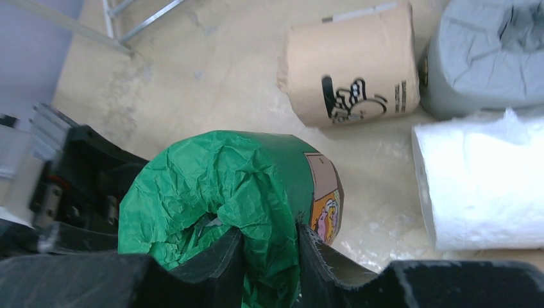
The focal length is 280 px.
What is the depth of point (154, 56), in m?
0.47
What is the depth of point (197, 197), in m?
0.14
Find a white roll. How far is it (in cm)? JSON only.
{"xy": [478, 153], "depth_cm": 19.6}
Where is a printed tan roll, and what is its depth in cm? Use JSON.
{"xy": [348, 81], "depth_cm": 24.8}
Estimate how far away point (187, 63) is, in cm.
43.9
